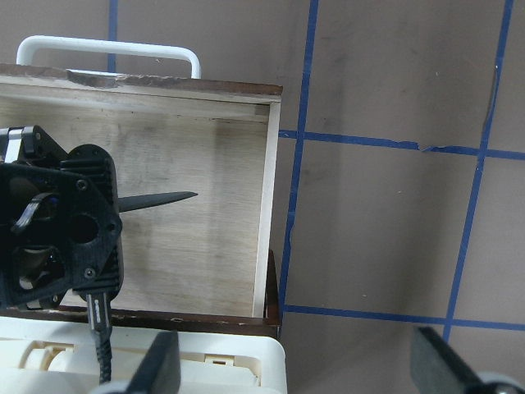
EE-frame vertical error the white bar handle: up 7.1 inches
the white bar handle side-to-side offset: left 8.8 inches
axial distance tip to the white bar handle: 7.9 inches
